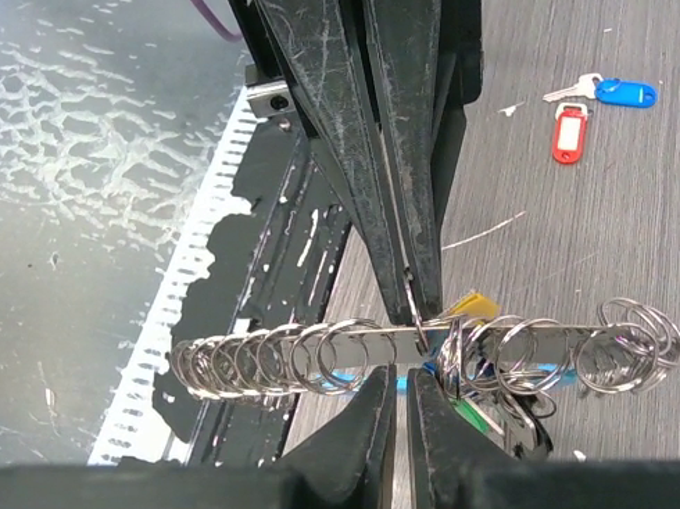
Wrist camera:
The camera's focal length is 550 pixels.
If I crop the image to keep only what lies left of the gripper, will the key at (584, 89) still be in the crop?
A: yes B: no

B

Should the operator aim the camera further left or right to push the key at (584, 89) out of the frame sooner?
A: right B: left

B

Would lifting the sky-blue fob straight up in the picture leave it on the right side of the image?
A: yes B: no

A

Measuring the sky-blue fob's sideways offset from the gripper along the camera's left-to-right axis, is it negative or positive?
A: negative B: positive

B

